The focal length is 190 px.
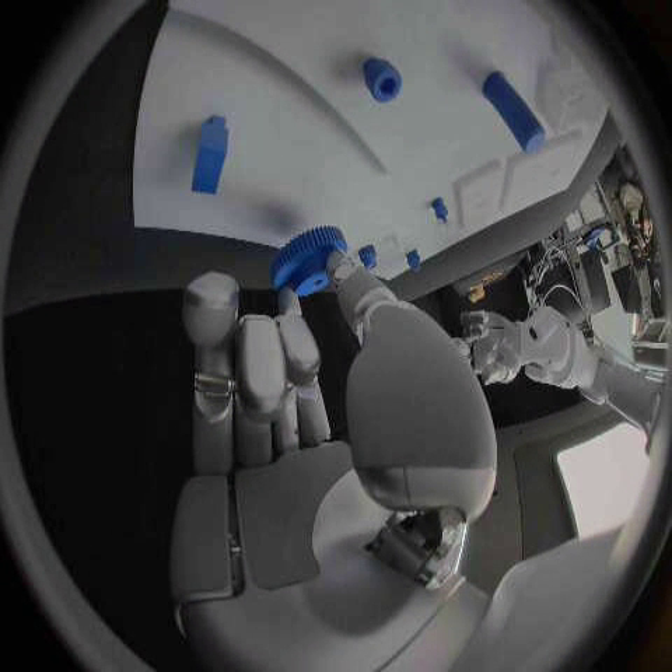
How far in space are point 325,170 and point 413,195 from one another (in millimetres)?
93

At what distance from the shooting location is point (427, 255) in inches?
11.76

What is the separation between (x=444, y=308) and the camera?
2528 mm

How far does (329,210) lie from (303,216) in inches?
0.91

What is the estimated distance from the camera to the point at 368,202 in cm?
14.9

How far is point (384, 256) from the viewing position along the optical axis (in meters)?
0.27

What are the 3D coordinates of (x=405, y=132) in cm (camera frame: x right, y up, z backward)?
(4.7, 10.3, -8.7)

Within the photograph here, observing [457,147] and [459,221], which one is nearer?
[457,147]

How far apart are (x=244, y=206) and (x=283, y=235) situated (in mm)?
50

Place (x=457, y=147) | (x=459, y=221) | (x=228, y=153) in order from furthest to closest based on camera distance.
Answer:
(x=459, y=221) > (x=457, y=147) > (x=228, y=153)

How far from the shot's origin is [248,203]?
0.375 feet

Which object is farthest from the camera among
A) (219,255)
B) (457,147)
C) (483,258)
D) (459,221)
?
(483,258)

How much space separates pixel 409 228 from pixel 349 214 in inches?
3.66

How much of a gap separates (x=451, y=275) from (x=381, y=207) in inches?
19.48

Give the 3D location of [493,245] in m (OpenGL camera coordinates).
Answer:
(0.401, 0.178, -0.342)

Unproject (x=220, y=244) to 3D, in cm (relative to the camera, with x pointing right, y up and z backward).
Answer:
(-10.0, 6.6, -14.6)

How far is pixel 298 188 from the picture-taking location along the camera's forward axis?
0.385ft

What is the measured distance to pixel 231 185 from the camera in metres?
0.10

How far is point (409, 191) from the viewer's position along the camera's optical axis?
0.471 ft

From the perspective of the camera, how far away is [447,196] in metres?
0.15

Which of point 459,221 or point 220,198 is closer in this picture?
point 220,198

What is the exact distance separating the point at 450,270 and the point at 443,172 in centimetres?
42.1

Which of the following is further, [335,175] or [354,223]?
[354,223]
